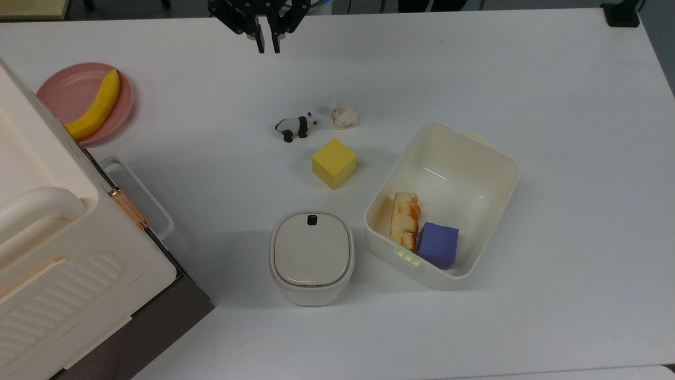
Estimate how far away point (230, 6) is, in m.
0.621
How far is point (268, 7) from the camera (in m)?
0.589
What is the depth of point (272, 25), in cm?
62.1
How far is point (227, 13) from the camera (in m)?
0.613
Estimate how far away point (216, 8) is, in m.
0.599
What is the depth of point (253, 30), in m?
0.638
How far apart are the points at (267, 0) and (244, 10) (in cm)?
3.2
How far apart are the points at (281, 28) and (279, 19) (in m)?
0.013
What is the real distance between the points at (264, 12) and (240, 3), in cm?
3.2
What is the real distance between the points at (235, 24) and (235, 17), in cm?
2.1
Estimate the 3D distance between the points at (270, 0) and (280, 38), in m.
0.081
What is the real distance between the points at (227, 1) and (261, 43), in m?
0.082
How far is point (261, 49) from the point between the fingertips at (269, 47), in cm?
1.7
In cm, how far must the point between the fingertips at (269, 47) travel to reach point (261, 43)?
2.3
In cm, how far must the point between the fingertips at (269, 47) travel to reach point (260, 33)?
2.6
